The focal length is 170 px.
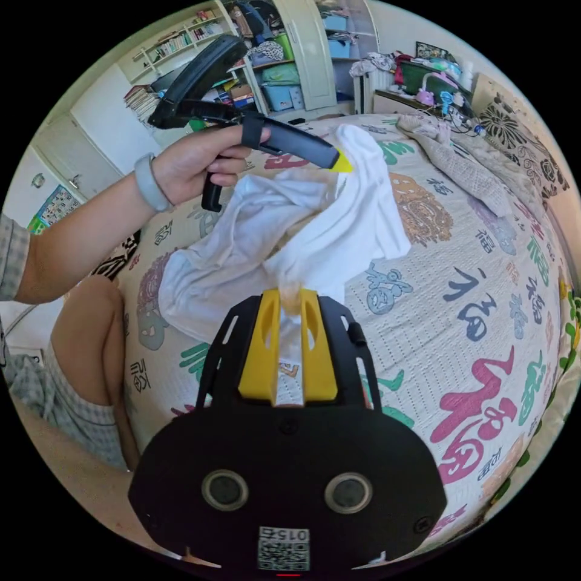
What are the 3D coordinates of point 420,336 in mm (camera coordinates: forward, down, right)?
(149, 45, 139)

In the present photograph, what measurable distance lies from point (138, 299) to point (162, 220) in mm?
195

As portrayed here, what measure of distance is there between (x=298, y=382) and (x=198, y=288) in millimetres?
181

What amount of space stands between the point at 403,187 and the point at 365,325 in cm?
25.6

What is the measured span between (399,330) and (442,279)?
9.4cm

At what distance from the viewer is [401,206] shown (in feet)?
0.69

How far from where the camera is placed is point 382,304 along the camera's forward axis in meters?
0.17

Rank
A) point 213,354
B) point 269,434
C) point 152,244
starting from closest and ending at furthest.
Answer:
point 269,434 → point 213,354 → point 152,244

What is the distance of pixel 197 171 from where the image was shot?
0.13m

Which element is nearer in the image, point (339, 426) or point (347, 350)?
point (339, 426)

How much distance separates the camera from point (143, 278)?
26.1 cm

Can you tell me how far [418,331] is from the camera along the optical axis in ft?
0.49

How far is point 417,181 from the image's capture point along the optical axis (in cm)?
22.7

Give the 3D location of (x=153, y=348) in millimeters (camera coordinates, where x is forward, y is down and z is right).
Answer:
(214, 87, -225)

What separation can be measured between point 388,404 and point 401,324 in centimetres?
8.5

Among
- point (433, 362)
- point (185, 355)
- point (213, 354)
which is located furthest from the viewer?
point (185, 355)

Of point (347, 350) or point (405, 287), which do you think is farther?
point (405, 287)

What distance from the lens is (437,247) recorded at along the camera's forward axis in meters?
0.18

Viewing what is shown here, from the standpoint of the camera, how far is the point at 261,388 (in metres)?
0.06

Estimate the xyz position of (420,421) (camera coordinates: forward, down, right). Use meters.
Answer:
(0.118, 0.135, 0.137)

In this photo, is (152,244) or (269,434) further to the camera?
(152,244)

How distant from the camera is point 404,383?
0.449 feet
